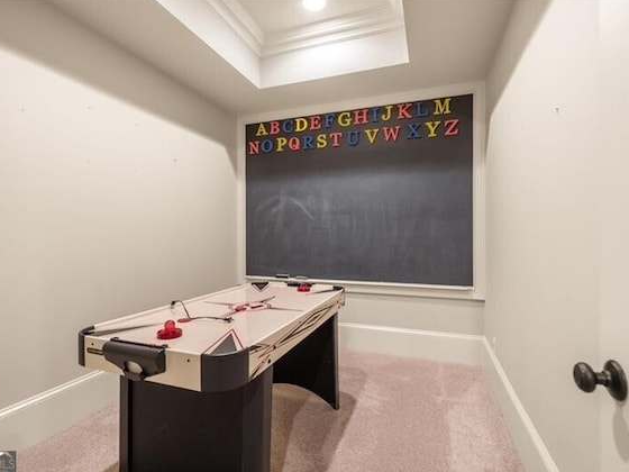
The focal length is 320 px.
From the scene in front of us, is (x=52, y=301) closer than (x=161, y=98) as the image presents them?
Yes

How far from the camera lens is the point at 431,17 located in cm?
195

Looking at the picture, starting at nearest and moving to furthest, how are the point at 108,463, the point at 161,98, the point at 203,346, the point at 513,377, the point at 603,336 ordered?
the point at 603,336 < the point at 203,346 < the point at 108,463 < the point at 513,377 < the point at 161,98

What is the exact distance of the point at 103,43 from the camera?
84.0 inches

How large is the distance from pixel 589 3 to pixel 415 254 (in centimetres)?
214

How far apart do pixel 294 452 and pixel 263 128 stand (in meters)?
2.97

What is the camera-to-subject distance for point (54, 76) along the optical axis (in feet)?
6.05

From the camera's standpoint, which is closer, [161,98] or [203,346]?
[203,346]

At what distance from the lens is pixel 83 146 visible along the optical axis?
1999 mm

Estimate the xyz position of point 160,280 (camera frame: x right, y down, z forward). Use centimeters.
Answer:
(-124, 36, 254)

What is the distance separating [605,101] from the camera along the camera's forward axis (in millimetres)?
668

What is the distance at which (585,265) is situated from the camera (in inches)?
43.1

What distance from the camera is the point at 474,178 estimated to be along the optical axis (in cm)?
281

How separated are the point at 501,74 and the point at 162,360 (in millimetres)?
2566

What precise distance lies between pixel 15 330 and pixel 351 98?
3.06 meters

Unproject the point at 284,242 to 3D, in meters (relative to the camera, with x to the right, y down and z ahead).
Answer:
(-0.32, 0.07, 3.41)

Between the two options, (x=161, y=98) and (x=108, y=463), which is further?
(x=161, y=98)

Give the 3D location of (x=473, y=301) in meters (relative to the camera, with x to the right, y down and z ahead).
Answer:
(1.39, 0.57, 2.85)

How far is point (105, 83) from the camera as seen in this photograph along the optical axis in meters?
2.14

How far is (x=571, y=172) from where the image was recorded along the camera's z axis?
1.19 m

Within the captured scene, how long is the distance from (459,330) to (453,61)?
221 cm

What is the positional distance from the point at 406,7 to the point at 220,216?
7.78 ft

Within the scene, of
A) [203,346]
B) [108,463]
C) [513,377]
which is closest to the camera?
[203,346]
